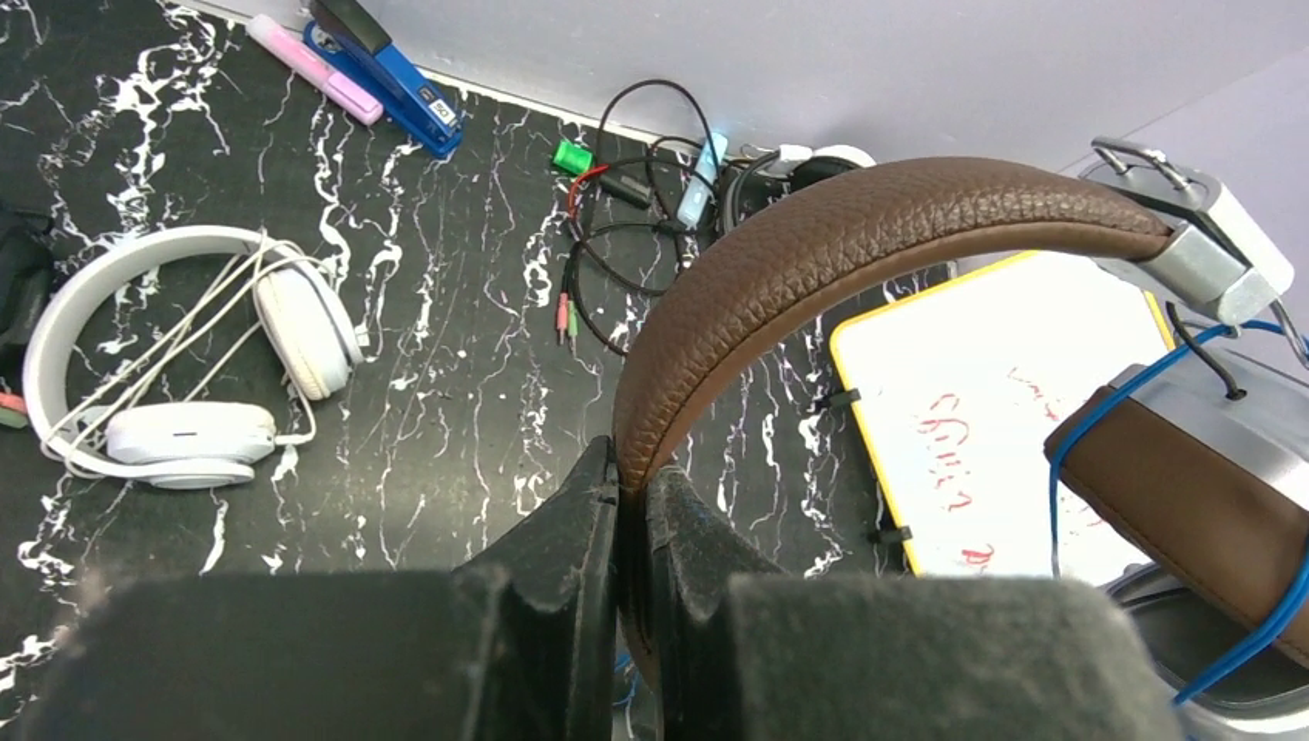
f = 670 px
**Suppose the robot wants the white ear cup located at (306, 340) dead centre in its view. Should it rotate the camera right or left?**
Left.

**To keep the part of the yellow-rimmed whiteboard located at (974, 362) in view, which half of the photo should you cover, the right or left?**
Left.

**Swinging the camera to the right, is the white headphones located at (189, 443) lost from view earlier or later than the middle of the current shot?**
Earlier.

